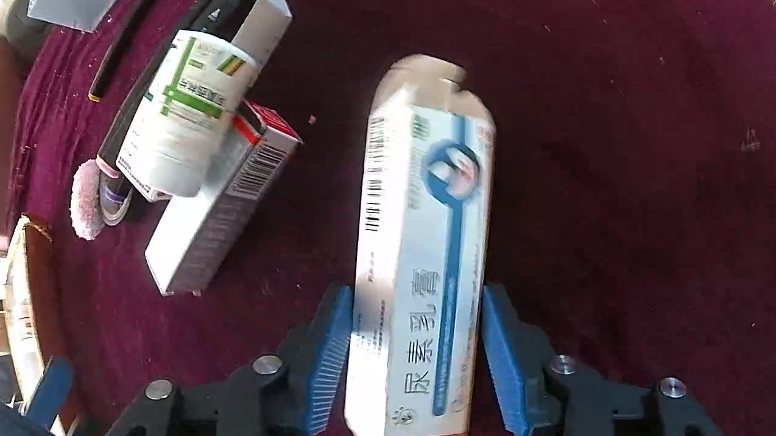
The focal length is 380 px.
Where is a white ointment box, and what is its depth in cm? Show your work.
Location: (421, 239)
Edges: (356, 265), (483, 276)
Size in pixels = √((483 − 356)² + (276 − 265)²) = 127 px
Physical size ≈ 3.9 cm
Distance = focal length × physical size / size in pixels = 380 × 3.9 / 127 = 11.7 cm
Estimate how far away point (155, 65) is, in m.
0.174
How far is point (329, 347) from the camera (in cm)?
9.1
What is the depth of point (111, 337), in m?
0.199
